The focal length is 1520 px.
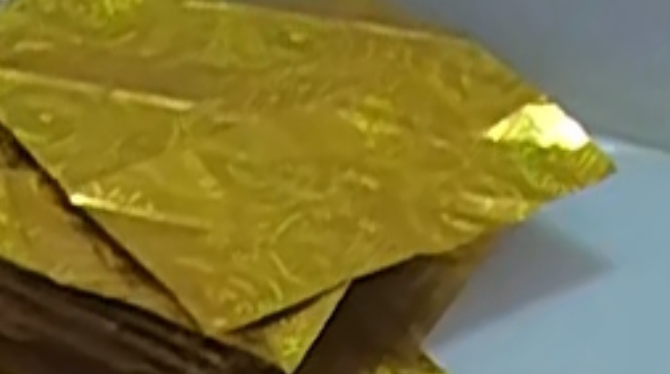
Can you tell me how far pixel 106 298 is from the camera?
39.4cm

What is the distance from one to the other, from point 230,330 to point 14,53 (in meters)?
0.138

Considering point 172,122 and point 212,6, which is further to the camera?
point 212,6

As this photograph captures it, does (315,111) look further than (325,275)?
Yes

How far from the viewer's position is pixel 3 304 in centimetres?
42.4

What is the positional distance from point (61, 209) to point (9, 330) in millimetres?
40

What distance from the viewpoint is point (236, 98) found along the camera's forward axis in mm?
468

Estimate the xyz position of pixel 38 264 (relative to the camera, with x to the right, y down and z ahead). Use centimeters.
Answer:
(-7.8, 2.0, 40.3)

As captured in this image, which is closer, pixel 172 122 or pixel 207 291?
pixel 207 291

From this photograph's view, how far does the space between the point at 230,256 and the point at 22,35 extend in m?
0.123

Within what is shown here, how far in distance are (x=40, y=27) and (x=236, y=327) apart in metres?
0.149

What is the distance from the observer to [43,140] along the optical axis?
43.8 cm

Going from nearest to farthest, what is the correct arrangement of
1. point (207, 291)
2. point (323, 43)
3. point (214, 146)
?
point (207, 291) → point (214, 146) → point (323, 43)

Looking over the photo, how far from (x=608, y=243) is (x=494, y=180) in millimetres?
61

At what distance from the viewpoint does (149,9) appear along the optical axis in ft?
1.656

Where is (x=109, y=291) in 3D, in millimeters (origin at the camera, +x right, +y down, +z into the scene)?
(-58, 27, 396)

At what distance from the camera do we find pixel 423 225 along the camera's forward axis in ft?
1.431

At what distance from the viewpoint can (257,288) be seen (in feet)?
1.323

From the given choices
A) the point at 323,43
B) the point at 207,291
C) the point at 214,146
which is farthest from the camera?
the point at 323,43

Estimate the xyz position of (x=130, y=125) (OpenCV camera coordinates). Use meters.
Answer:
(-0.059, -0.018, 0.447)

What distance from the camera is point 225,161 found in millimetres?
444

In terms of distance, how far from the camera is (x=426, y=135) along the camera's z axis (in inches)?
18.43

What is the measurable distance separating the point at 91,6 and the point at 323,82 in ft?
0.280
